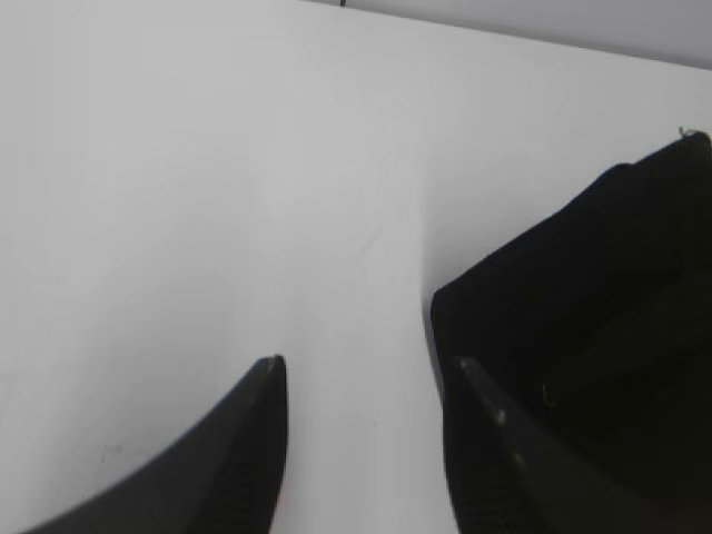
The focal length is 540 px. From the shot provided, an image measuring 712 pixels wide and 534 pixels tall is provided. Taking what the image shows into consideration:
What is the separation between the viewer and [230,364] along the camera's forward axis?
11.78 inches

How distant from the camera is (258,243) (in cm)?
34.0

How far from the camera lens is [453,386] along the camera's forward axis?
0.108 m

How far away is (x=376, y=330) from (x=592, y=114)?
273 mm

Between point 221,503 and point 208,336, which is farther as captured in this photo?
point 208,336

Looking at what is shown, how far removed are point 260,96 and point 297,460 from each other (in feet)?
0.839

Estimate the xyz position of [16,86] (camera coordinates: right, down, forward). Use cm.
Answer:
(-23.1, -11.1, 37.1)

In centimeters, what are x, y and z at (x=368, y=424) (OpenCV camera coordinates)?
(0.5, 9.3, 29.5)

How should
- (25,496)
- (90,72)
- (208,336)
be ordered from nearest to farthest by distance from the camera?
(25,496) < (208,336) < (90,72)

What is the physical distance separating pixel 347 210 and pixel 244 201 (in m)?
0.068

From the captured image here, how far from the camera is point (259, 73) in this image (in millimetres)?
414

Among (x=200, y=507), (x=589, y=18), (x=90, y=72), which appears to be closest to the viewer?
(x=200, y=507)

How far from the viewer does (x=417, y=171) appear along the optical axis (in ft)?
1.283

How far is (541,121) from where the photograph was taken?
0.437m

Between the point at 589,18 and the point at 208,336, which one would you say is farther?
the point at 589,18

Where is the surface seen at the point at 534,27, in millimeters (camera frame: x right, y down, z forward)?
(162, -207, 508)

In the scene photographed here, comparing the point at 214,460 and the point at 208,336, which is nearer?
the point at 214,460

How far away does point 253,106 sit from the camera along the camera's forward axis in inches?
15.61

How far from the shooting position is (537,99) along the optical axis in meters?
0.450

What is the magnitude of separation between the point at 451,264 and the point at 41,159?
267 mm

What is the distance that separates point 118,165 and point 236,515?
1.057 ft

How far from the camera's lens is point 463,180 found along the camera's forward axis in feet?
1.292

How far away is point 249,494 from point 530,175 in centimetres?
36.4
